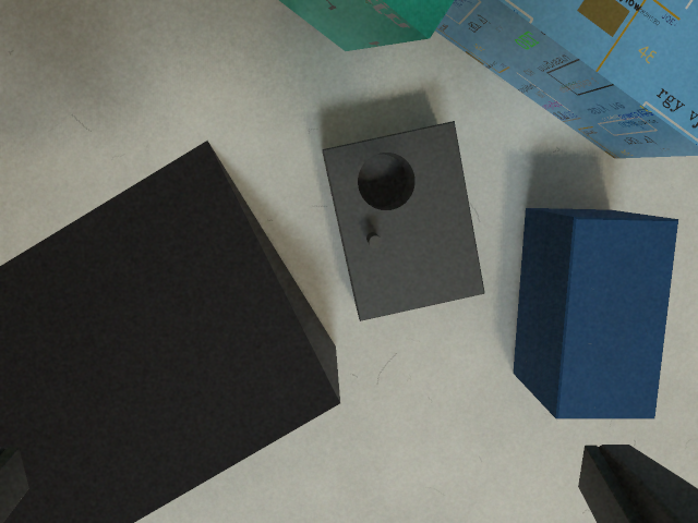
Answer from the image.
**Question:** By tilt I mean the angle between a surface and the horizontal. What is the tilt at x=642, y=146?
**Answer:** Roughly 90 deg

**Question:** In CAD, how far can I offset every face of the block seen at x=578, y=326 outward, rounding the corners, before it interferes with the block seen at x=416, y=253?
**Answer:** Roughly 0.022 m

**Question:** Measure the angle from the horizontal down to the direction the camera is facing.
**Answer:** Roughly 80 deg

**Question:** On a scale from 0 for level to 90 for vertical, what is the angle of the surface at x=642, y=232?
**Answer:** Roughly 0 deg

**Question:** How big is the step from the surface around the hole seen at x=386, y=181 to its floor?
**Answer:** Roughly 0.020 m

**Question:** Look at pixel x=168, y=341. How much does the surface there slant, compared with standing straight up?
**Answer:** Roughly 59 deg

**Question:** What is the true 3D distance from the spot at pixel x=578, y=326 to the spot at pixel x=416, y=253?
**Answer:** Roughly 0.059 m

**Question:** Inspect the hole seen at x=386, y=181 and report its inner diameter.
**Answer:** Roughly 0.020 m

